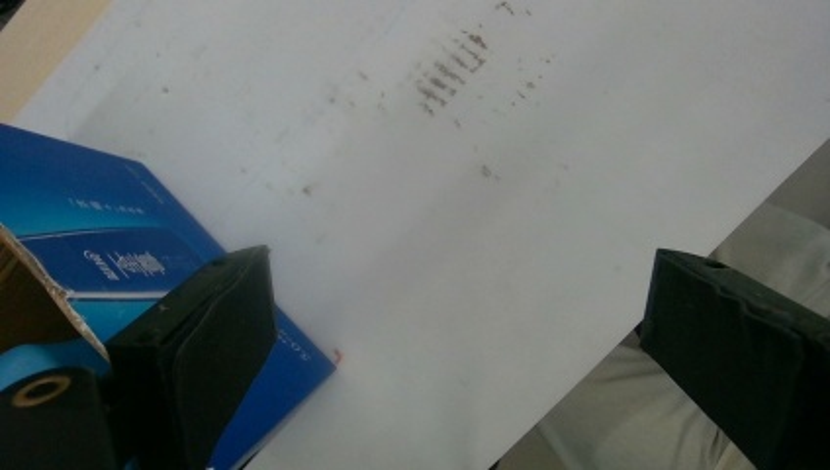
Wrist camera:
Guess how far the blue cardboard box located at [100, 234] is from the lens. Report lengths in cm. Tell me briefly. 24.1 centimetres, roughly.
